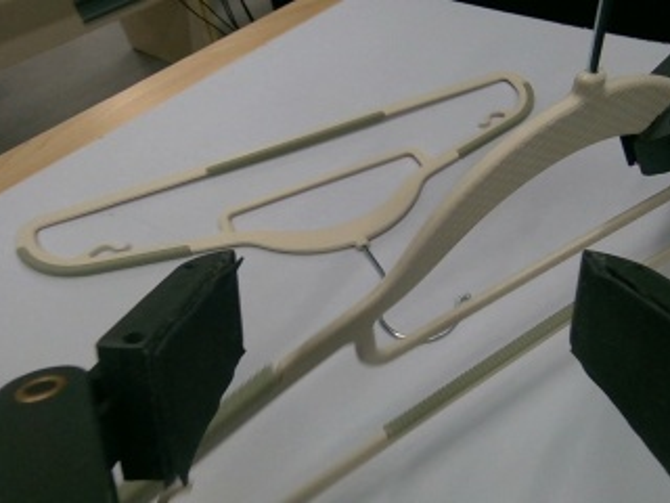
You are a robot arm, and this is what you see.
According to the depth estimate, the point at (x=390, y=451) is 21 centimetres from the camera.
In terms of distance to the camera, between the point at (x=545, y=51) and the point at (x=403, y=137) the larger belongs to the point at (x=545, y=51).
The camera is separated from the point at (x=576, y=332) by 9 centimetres.
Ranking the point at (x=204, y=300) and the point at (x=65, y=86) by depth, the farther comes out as the point at (x=65, y=86).
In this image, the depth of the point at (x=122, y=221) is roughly 33 centimetres.
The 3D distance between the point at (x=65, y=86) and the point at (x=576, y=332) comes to 209 centimetres.
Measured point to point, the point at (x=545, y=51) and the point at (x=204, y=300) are 46 centimetres apart.
